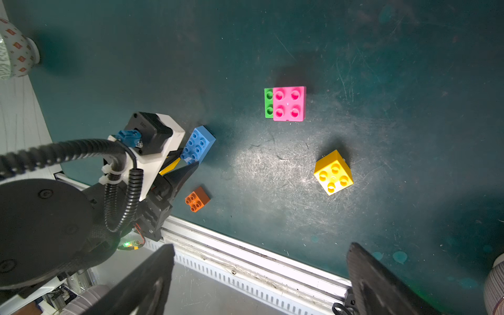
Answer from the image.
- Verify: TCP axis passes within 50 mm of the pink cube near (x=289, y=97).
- No
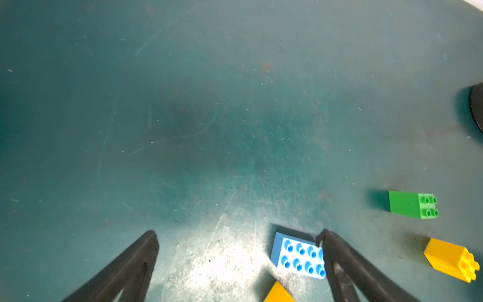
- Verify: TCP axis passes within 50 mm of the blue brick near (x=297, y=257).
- No
